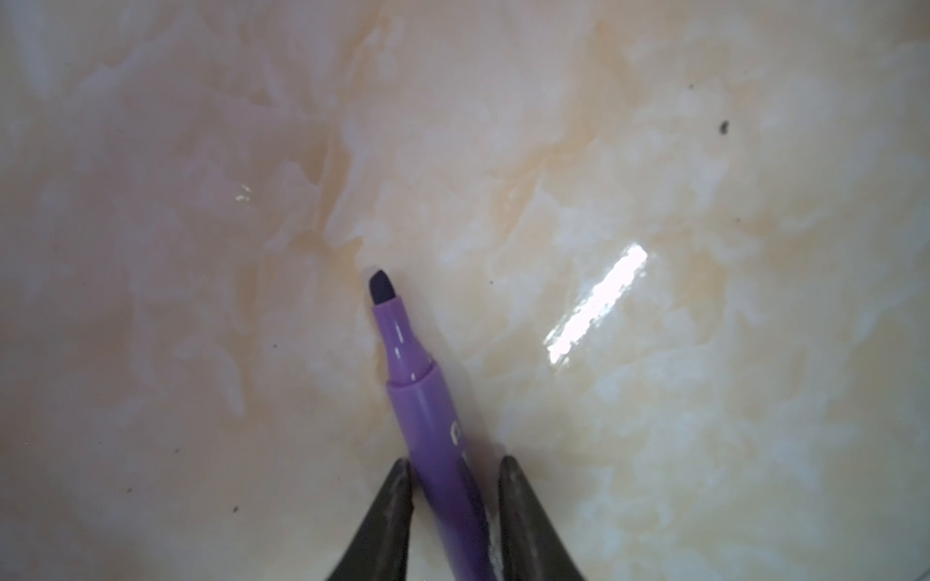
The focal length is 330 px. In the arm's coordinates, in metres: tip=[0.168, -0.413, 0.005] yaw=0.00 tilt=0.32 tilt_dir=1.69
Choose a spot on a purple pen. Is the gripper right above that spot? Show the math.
Purple pen: pixel (423, 402)
Going straight down, the gripper lands at: (449, 478)
Error right in the picture ≈ -0.007 m
Error up in the picture ≈ 0.025 m
Picture right, in the arm's axes = (cos(yaw), sin(yaw)) = (cos(0.00), sin(0.00)) = (1.000, 0.000)
Picture up, in the arm's axes = (-sin(yaw), cos(yaw)) = (0.000, 1.000)
Move = error right · picture right + error up · picture up = -0.007 · (1.000, 0.000) + 0.025 · (0.000, 1.000) = (-0.007, 0.025) m
New position = tip + move = (0.168, -0.413) + (-0.007, 0.025) = (0.161, -0.388) m
Length of the move = √((-0.007)² + 0.025²) = 0.026 m
Lined up (within 0.02 m)? 0.026 ≥ 0.02, so no
